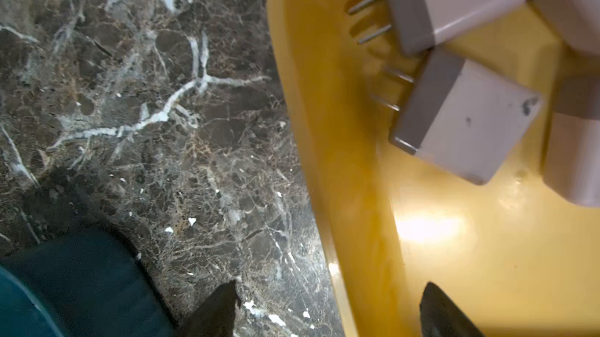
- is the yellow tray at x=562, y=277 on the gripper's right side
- yes
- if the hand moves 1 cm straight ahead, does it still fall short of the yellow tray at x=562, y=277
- yes
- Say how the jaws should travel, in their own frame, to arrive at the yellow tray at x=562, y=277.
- right 12.3 cm; down 2.4 cm; forward 2.6 cm
